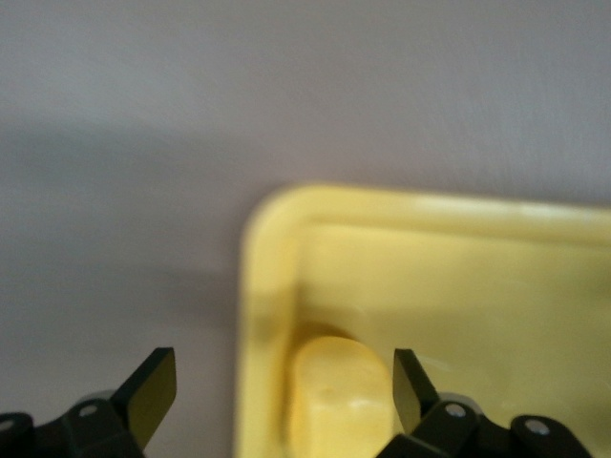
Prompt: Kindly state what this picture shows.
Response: The picture shows a gripper's two dark fingers near a yellow tray that holds a rounded yellow object, on a grey surface.

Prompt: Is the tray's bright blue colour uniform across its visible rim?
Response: The tray is yellow, not blue.

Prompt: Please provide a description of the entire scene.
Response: A yellow tray with rounded corners lies on a plain grey surface, and a smooth, rounded yellow object rests inside it near the left edge. Two dark gripper fingers extend into view from the bottom of the photo. The image is somewhat blurred, and soft shadows fall across the grey surface.

Prompt: Next, the distance between the point located at column 336, row 393 and point column 138, row 423. Report lengths in centimeters.
Response: 11.8

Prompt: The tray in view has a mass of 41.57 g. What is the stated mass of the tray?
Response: The stated mass of the tray is 41.57 g.

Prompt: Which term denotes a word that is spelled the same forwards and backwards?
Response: A palindrome.

